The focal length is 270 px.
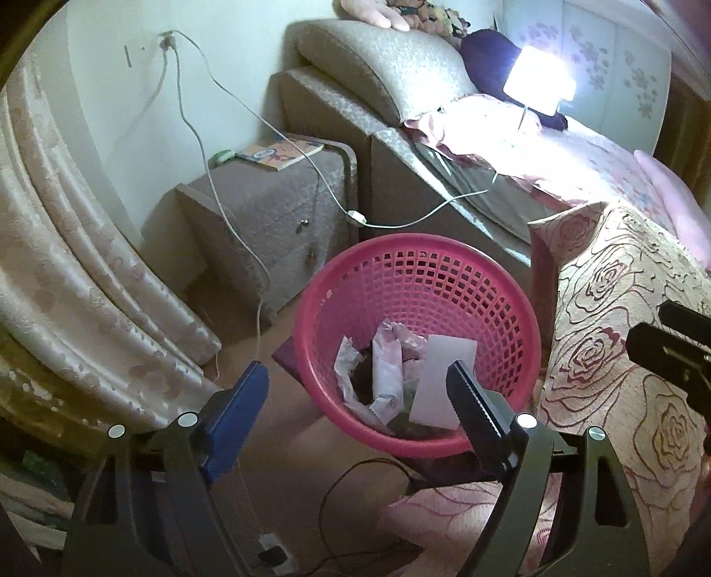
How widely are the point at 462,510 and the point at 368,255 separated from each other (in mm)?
240

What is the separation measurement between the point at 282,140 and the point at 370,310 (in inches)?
30.62

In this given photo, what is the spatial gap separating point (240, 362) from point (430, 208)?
0.733 m

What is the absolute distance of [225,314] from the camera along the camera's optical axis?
34.93 inches

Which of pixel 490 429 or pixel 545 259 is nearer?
pixel 490 429

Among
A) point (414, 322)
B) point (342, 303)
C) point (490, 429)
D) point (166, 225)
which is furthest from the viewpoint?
point (166, 225)

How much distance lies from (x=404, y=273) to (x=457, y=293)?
0.206 ft

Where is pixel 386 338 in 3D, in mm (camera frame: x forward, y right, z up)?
(313, 36, -50)

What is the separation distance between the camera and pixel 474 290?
26.9 centimetres

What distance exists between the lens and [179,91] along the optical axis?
0.466m

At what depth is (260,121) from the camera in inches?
31.23

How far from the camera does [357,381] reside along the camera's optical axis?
319 millimetres

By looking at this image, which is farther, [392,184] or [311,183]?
[392,184]

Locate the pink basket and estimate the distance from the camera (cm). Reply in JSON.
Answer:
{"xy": [501, 293], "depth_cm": 24.0}

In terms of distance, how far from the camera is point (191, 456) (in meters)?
0.054

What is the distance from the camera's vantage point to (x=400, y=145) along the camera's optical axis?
0.712 m

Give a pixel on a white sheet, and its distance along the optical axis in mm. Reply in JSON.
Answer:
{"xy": [439, 377], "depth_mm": 211}

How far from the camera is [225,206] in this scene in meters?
0.575

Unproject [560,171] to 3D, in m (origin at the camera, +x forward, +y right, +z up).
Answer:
(0.601, 0.627, 0.378)
